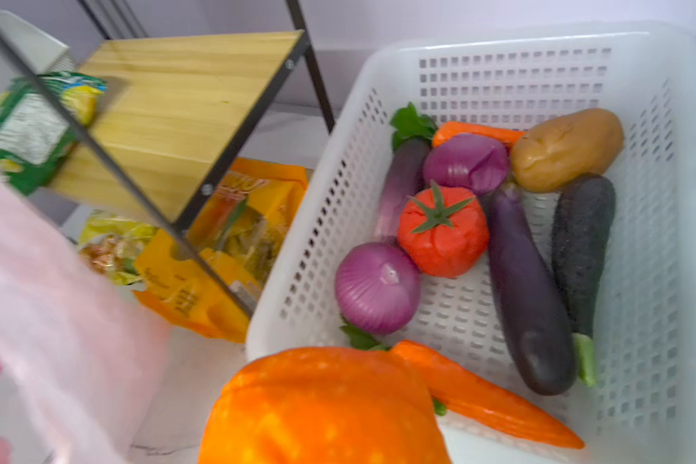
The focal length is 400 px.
toward the white basket @ (647,421), the camera-relative depth direction for the tomato @ (445,235): closer
To sit at the horizontal centre of the frame, the white basket @ (647,421) should move left.
from the camera's view, the plain purple eggplant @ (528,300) is, relative to the white basket @ (647,421), on the left.
The tomato @ (445,235), when compared with the very dark vegetable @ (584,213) in the photo, sits on the left.
The vertical direction in the picture that takes the very dark vegetable to the plain purple eggplant is down.
Vertical direction of the white basket @ (647,421) from the tomato @ (445,235) in the frame: down
